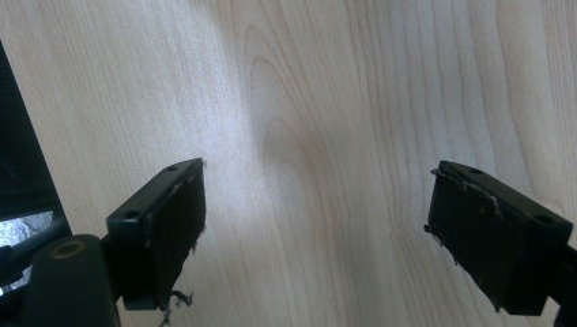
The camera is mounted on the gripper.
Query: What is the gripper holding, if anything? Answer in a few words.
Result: Nothing, it is empty.
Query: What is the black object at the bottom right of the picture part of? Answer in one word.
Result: Gripper
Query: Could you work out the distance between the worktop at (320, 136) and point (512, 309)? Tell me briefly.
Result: 99 millimetres or so.
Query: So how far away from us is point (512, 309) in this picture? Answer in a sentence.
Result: Point (512, 309) sits about 69 millimetres away.
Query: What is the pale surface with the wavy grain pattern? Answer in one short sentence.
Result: It is a wood-grain tabletop.
